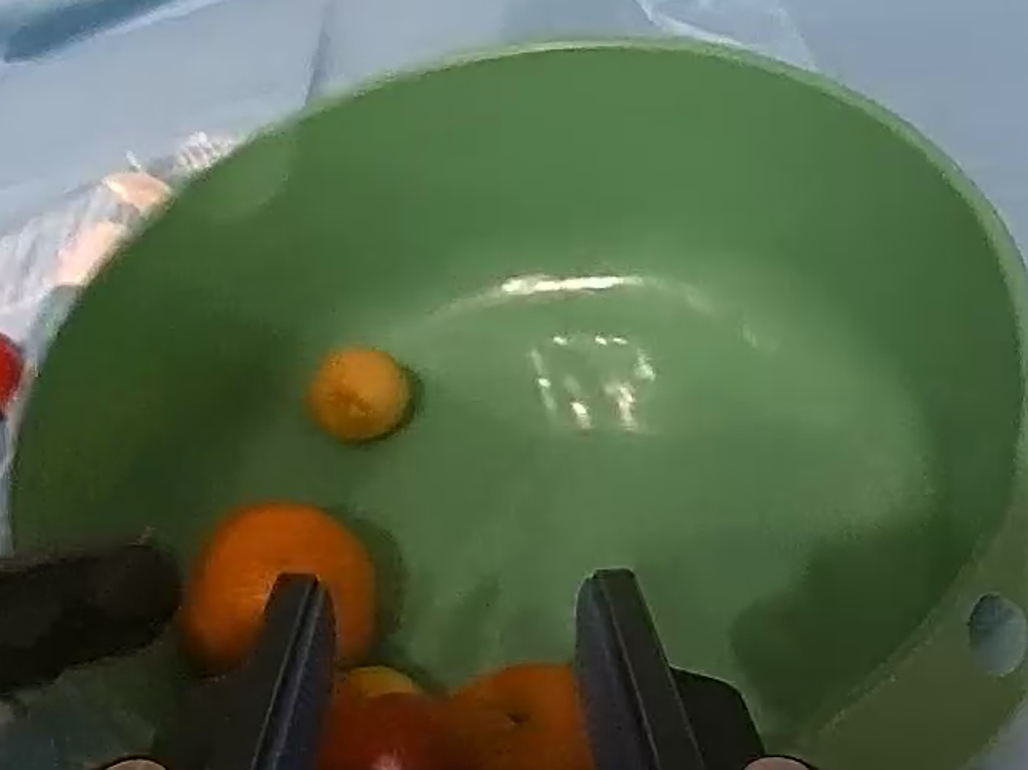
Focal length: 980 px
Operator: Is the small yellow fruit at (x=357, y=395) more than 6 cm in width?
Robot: Nope.
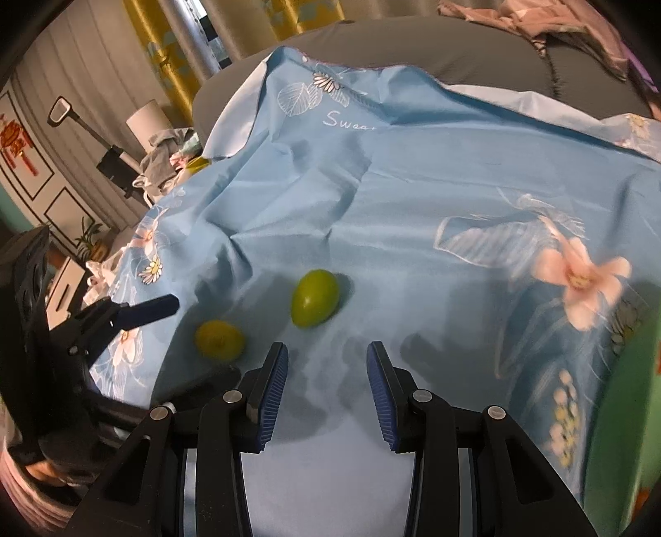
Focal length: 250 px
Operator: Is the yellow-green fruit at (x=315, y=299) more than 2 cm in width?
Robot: Yep.
